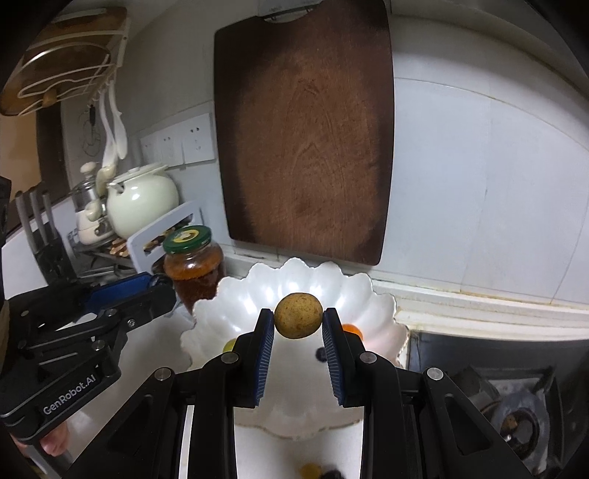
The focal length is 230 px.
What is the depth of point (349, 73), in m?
0.20
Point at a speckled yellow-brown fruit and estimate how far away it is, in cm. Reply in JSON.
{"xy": [299, 311], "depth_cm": 11.6}
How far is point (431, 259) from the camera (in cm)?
31.4
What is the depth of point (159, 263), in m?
0.34
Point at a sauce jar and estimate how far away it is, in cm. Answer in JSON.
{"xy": [193, 261], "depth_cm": 31.0}
